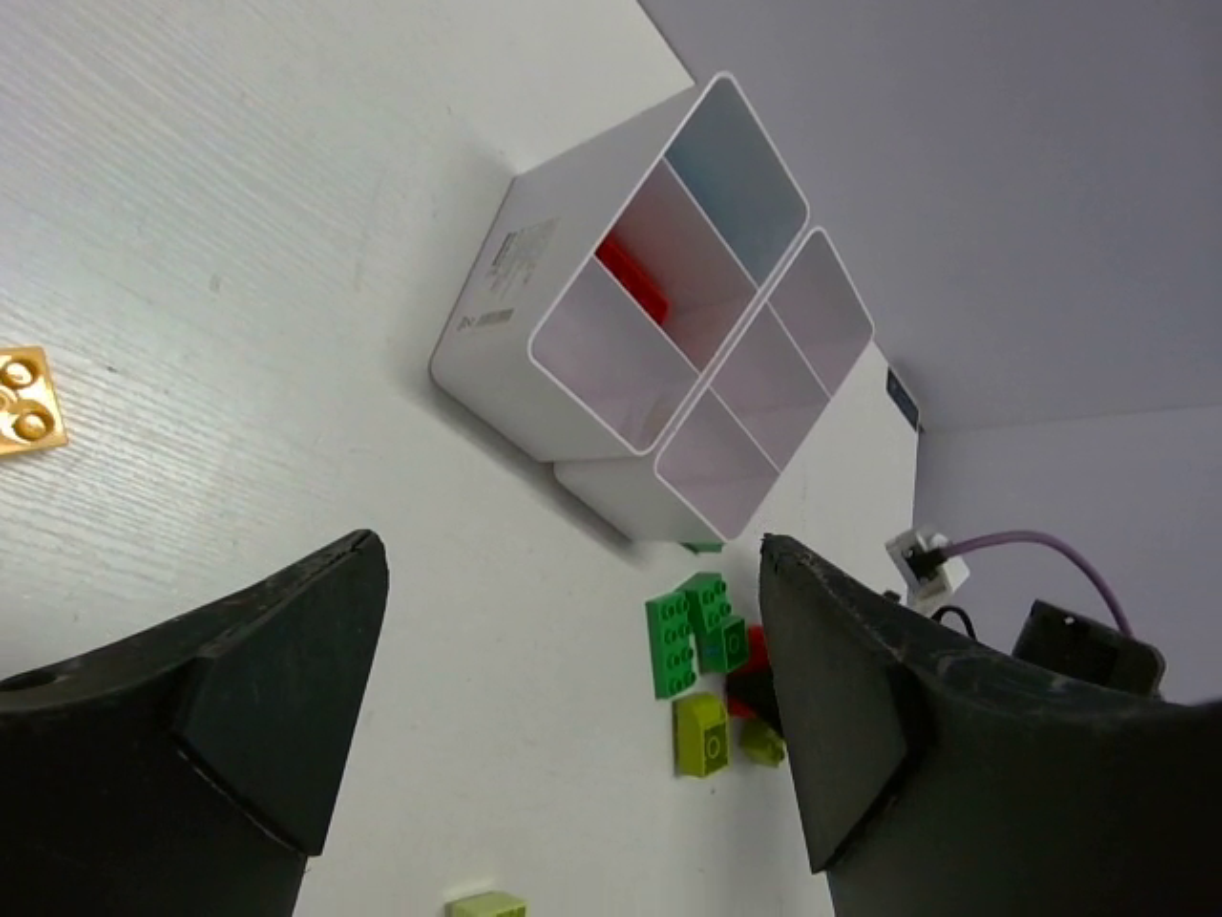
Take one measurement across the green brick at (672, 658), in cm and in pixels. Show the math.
Real span ≈ 6.3 cm
Edges: (666, 595), (676, 694)
Span in the image = √((676 − 666)² + (694 − 595)²) = 100 px
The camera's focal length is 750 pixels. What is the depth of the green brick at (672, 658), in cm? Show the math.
Depth = focal length × real span / span in the image = 750 × 6.3 / 100 = 47.2 cm
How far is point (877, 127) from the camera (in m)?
0.575
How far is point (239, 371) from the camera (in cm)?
29.5
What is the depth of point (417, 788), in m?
0.342
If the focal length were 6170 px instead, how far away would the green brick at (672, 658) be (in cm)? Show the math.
Depth = focal length × real span / span in the image = 6170 × 6.3 / 100 = 388.7 cm
